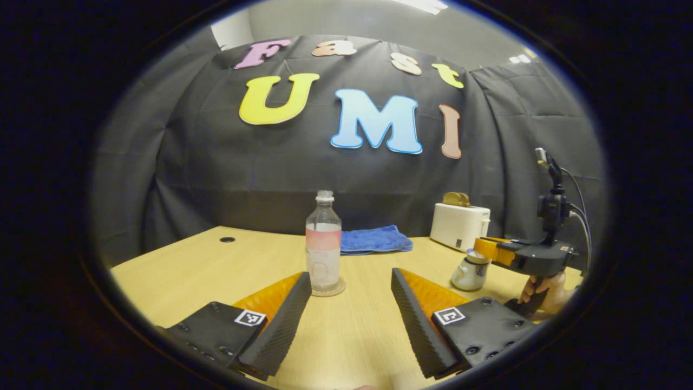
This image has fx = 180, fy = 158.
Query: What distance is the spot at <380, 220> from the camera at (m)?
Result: 0.583 m.
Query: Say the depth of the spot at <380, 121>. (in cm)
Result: 55.0 cm.
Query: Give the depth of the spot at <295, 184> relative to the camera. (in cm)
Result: 53.5 cm.
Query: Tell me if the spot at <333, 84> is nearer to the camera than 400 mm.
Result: No.
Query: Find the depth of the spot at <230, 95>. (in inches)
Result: 18.2 in.
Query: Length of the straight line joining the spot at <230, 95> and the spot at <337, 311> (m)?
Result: 0.844 m.
